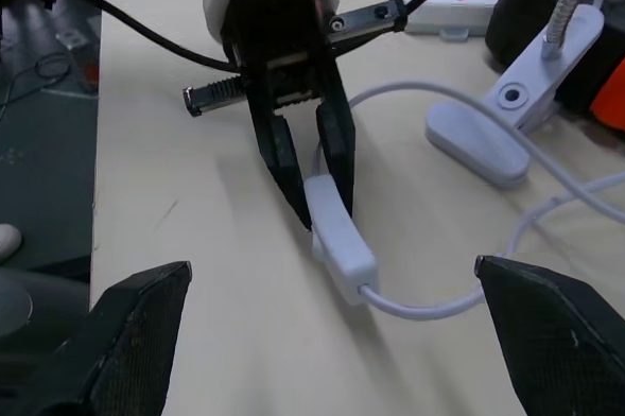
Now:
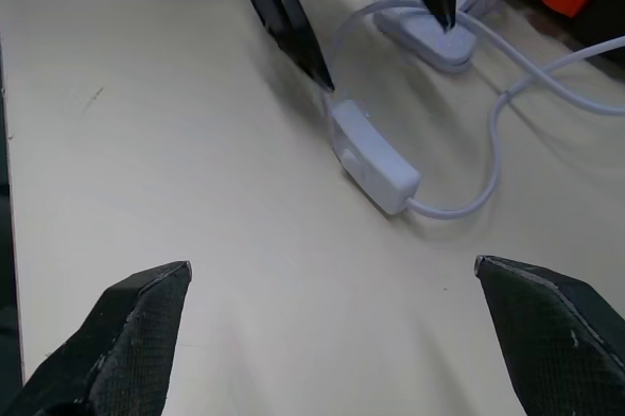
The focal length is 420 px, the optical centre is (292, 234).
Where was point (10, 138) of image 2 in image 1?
[95, 249]
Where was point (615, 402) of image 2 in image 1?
on the gripper
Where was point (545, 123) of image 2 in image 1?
[608, 238]
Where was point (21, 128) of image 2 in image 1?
[105, 238]
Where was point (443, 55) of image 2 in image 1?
[495, 171]
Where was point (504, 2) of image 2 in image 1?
[557, 115]
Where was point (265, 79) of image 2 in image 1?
hidden
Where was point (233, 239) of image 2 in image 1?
[286, 353]
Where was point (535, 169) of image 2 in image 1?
[598, 288]
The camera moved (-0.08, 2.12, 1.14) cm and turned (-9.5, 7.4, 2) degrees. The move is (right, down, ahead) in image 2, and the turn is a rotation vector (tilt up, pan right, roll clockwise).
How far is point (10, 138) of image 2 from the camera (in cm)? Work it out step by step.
Same point in image 1: (95, 249)
Lens distortion: small
Without the rotation = (95, 249) rotated by (9.5, -7.4, -2) degrees = (22, 186)
Parallax in y = 186 − 138 = 48 px
Pixels from centre = 186 − 234 = -48 px
Depth = (focal length × move down − pixels from centre × move ahead) ÷ parallax = (420 × 2.12 − (-48) × 1.14) ÷ 48 = (890.4 − (-54.72)) ÷ 48 = 945.12 ÷ 48 = 19.7 cm
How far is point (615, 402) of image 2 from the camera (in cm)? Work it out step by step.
Same point in image 1: it moves with the camera, so can't triangulate
Depth by eye ≈ 5.8 cm
